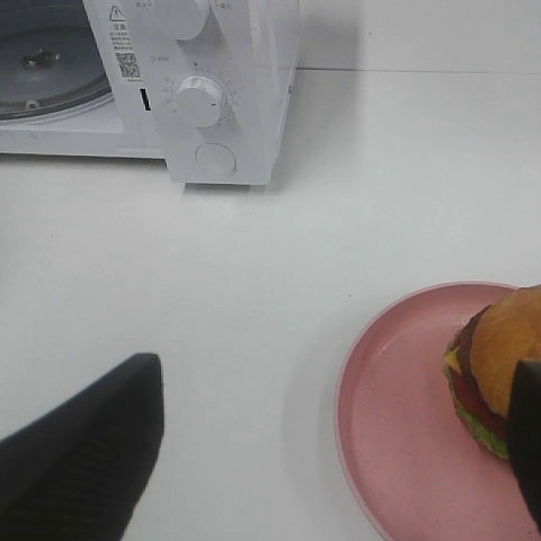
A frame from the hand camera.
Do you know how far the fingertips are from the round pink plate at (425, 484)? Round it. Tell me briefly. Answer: 24 centimeters.
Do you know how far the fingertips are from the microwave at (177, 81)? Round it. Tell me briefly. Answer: 38 centimeters.
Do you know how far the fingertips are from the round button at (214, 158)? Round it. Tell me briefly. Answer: 41 centimeters.
